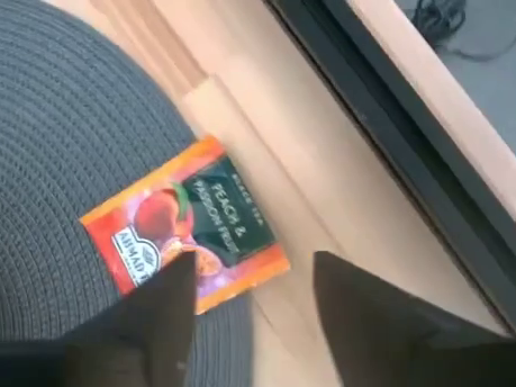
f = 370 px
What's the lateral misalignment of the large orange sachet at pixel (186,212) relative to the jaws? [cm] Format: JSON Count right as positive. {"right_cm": -2.8}
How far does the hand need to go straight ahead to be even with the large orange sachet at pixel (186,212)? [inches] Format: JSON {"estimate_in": 2.2}
